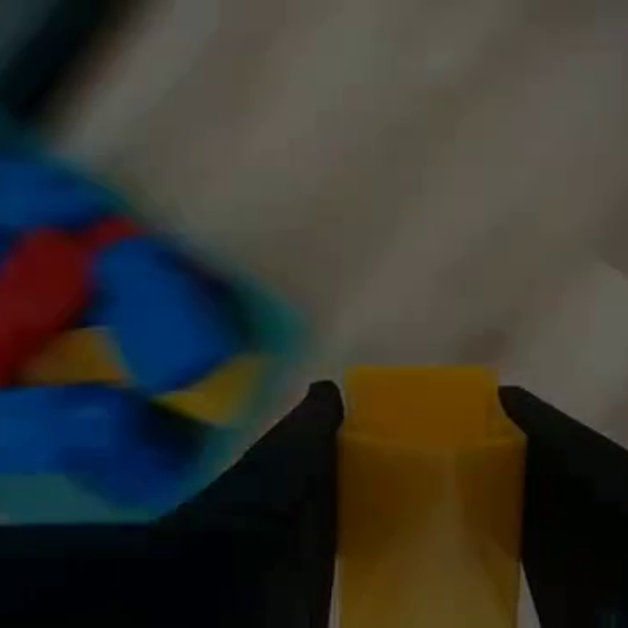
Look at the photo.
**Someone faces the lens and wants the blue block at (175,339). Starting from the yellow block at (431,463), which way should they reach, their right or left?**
Right.

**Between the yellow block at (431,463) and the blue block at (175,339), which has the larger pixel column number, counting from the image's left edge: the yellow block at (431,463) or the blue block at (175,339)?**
The yellow block.

